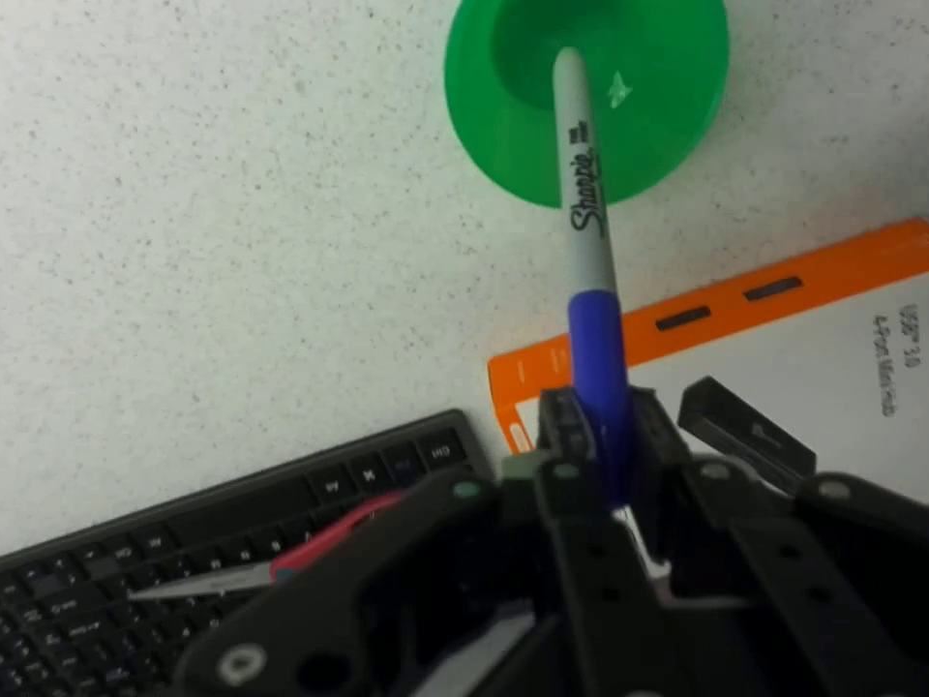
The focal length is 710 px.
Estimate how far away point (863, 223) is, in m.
0.303
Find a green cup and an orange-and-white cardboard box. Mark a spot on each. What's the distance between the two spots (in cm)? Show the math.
Green cup: pixel (653, 42), depth ≈ 24.0 cm
Orange-and-white cardboard box: pixel (834, 337), depth ≈ 27.9 cm
Gap in the image plane ≈ 12.8 cm
Depth gap = 27.9 - 24.0 = 3.9 cm
Total distance = √(gap in the image plane² + depth gap²) = √(12.8² + 3.9²) = 13.4 cm
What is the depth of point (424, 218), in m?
0.300
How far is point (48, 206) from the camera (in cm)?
29.6
